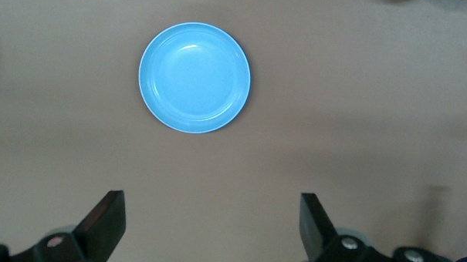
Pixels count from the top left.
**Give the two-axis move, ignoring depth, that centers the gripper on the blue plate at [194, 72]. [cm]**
left: 5.9 centimetres; up: 4.9 centimetres

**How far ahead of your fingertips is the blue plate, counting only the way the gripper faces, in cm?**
39.1 centimetres

